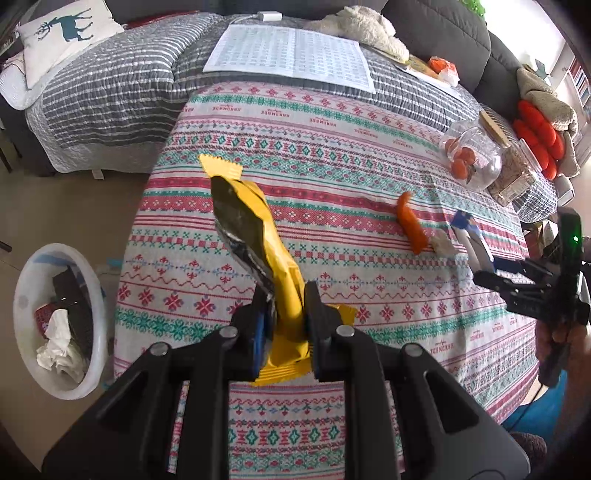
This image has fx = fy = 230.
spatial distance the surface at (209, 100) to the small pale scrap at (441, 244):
37cm
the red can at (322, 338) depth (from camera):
No red can visible
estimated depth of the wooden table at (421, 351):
No wooden table in this image
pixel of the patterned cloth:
(331, 178)
